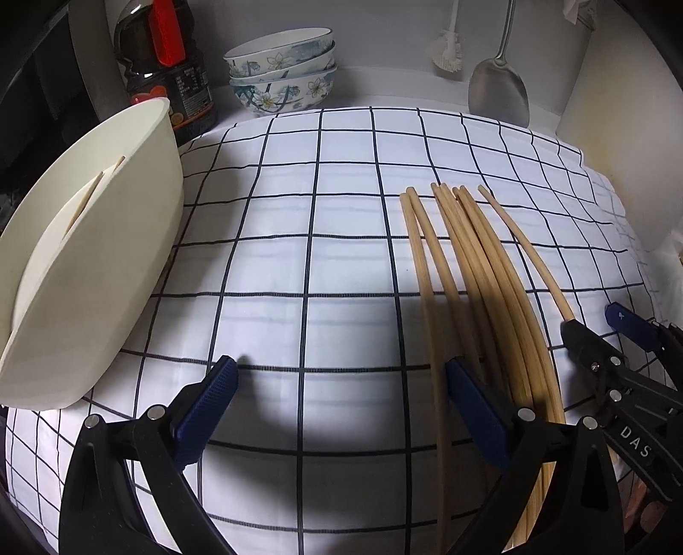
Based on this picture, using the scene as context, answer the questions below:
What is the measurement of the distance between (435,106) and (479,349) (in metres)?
0.33

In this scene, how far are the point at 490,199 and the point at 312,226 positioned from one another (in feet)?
0.46

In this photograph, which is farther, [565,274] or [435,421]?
[565,274]

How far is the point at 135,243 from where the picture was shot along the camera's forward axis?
10.0 cm

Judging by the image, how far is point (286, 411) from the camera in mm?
106

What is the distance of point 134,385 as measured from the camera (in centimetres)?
10.5

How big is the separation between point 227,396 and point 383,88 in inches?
15.10

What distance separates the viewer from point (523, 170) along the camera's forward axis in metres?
0.20

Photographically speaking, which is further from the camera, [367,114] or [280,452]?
[367,114]

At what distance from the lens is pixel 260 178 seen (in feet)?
0.61

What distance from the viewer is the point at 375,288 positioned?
0.14 metres

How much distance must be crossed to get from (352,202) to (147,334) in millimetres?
156

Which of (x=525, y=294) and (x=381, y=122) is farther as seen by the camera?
(x=381, y=122)

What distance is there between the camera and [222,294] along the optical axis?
0.444ft

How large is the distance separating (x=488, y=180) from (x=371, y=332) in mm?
173

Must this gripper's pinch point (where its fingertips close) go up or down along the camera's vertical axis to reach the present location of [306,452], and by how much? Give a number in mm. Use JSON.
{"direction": "down", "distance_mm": 38}

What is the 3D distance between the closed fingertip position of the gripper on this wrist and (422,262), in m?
0.07

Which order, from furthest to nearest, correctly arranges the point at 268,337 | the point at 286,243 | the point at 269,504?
the point at 286,243 > the point at 268,337 > the point at 269,504

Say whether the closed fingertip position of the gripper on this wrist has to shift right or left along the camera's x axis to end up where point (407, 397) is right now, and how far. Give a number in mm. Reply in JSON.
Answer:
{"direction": "right", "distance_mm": 30}

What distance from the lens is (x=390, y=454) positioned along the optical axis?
0.10 metres

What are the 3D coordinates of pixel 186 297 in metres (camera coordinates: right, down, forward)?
(-0.091, 0.007, 0.135)

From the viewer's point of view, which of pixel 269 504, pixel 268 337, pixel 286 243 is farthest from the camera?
pixel 286 243

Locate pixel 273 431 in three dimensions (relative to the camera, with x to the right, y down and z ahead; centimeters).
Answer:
(-3.0, 6.5, 10.1)

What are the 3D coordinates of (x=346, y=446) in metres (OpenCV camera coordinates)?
(0.002, 0.070, 0.098)

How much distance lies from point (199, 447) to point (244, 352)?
58 mm

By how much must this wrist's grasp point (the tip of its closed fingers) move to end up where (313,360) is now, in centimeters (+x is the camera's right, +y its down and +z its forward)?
(-1.3, 0.0, -1.2)

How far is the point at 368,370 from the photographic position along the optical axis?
0.382 ft
